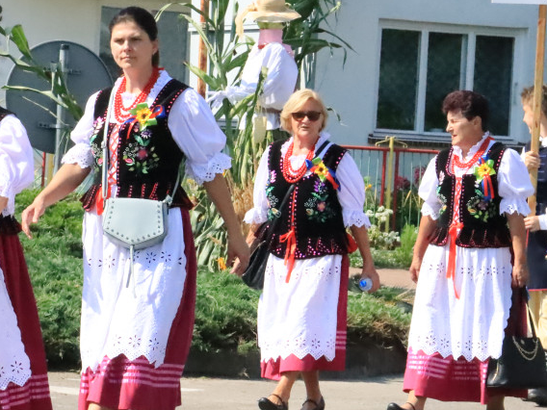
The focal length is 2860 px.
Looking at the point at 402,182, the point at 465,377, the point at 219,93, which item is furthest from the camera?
the point at 402,182

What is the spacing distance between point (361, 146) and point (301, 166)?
21.8m

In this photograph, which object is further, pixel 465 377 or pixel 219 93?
pixel 219 93

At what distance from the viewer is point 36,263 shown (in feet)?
67.5

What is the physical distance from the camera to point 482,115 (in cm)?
1534

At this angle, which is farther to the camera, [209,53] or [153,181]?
[209,53]

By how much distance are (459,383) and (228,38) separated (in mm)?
9277

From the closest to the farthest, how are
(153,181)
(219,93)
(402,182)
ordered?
1. (153,181)
2. (219,93)
3. (402,182)

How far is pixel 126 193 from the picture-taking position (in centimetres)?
1237

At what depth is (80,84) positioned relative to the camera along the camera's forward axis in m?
22.0

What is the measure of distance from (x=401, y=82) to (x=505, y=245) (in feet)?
84.6

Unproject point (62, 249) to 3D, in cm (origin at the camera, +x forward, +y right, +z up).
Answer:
(2249, -166, -35)

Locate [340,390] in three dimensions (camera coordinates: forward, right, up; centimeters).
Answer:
(1782, 42, -116)

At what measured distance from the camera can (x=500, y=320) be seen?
14999mm

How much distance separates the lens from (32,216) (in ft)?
41.0

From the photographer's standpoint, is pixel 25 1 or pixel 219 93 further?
pixel 25 1

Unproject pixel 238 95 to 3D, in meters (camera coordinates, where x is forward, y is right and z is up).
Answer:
(20.72, -0.25, 0.79)

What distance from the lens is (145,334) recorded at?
12046 millimetres

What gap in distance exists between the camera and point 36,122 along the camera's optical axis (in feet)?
71.9

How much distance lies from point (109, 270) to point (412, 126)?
28786 millimetres

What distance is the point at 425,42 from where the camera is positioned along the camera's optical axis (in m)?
40.8

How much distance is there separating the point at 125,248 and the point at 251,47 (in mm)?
9892

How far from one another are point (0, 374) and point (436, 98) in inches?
1163
